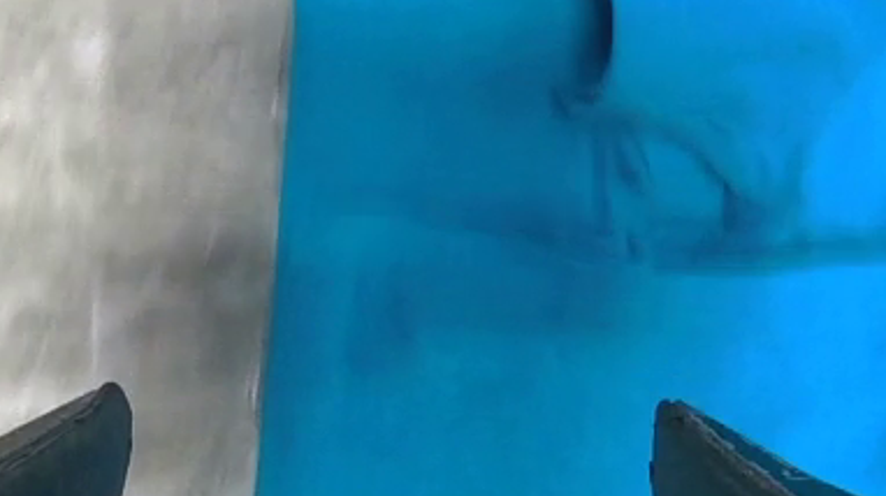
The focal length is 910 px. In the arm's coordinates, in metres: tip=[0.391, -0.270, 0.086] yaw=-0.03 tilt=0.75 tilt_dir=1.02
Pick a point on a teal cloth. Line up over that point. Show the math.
Teal cloth: at (662, 24)
Where the gripper would land: (272, 317)
Gap right in the image ≈ 0.088 m
Gap up in the image ≈ 0.067 m
Image right, in the arm's axes = (cos(yaw), sin(yaw)) = (cos(-0.03), sin(-0.03)) = (1.000, -0.030)
Image up, in the arm's axes = (-sin(yaw), cos(yaw)) = (0.030, 1.000)
Move = gap right × image right + gap up × image up = 0.088 × (1.000, -0.030) + 0.067 × (0.030, 1.000) = (0.090, 0.064) m
New position = tip + move = (0.391, -0.270) + (0.090, 0.064) = (0.481, -0.206) m
Distance to move = √(0.090² + 0.064²) = 0.110 m
Lined up before moving (within 0.02 m)? 0.110 ≥ 0.02, so no
